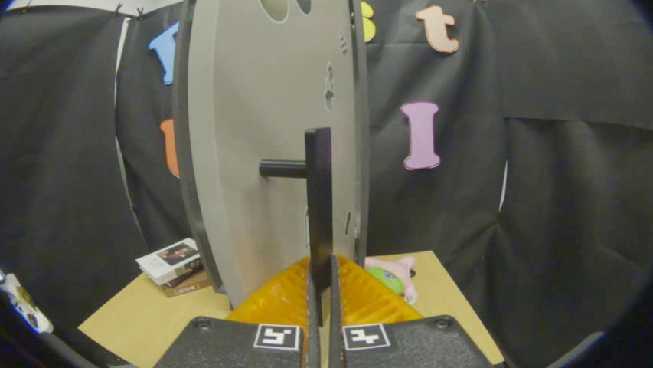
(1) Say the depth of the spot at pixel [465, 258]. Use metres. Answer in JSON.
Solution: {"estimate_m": 1.086}
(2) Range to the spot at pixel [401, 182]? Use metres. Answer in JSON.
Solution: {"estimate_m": 1.009}
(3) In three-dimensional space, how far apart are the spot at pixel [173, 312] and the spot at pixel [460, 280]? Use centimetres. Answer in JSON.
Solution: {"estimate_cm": 135.0}
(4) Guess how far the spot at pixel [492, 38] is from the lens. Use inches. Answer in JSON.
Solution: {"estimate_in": 30.0}
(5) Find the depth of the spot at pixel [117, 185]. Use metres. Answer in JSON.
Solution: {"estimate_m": 0.807}
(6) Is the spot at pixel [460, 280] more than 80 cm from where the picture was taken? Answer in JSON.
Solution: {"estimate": true}
